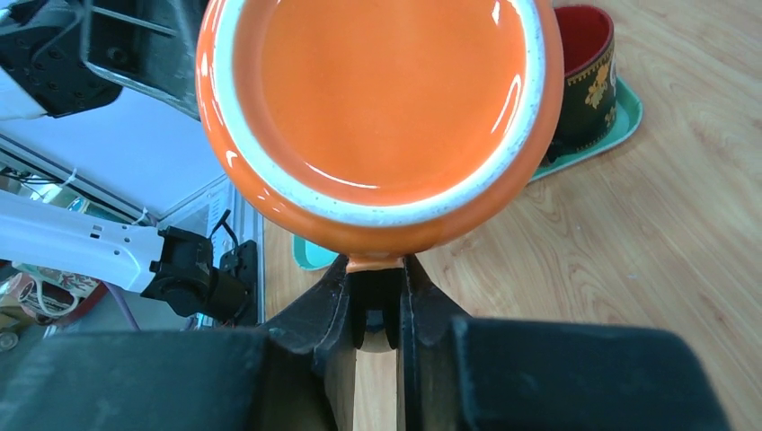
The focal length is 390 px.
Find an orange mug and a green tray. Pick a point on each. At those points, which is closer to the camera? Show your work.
Orange mug: pixel (379, 105), depth ≈ 10.0 cm
Green tray: pixel (313, 258), depth ≈ 53.1 cm
Depths: 10.0 < 53.1
Closer to the camera: orange mug
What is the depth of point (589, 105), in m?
0.363
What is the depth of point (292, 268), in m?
0.548
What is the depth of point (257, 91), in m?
0.097
